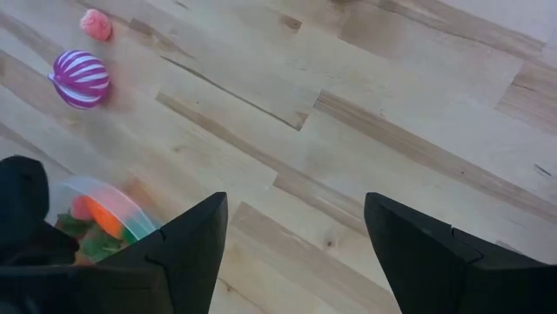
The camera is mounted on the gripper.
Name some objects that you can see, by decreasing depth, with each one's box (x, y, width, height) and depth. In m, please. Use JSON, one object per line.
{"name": "clear plastic bowl", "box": [46, 176, 111, 64], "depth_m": 0.304}
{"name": "pink pom pom", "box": [70, 196, 23, 25], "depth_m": 0.299}
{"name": "pink pom pom", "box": [80, 9, 31, 32], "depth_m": 0.294}
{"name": "orange toy carrot", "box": [74, 195, 50, 44], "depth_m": 0.279}
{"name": "purple striped ball", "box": [48, 50, 62, 59], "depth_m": 0.278}

